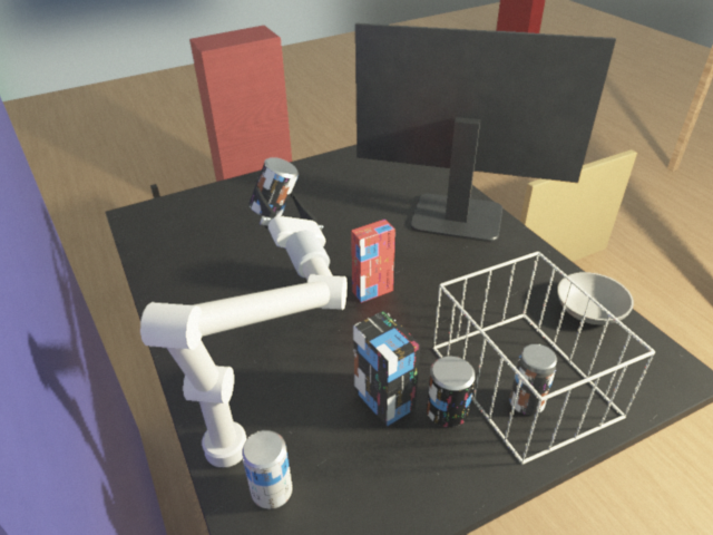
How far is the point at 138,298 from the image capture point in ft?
4.322

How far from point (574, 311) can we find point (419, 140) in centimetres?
53.4

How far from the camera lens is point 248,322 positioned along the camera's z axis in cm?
84.2

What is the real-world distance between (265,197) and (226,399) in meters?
0.466

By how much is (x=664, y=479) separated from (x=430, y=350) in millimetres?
1298

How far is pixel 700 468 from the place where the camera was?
6.635 feet

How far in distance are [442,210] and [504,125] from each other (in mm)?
287

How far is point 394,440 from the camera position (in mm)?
1027

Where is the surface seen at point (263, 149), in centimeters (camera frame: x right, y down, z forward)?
(-45.3, -57.2, 285.2)

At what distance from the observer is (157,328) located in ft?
2.368

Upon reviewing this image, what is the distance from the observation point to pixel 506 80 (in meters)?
1.285

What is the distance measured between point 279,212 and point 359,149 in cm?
34.8

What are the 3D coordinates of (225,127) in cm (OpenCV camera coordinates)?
(-60.3, -64.4, 269.2)

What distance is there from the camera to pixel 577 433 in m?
1.012

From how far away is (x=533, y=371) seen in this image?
39.19 inches

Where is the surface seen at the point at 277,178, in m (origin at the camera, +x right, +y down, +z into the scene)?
(-0.159, -0.179, 1.185)

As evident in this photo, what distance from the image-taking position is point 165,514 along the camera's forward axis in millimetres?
1899

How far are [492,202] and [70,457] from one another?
117.4 centimetres
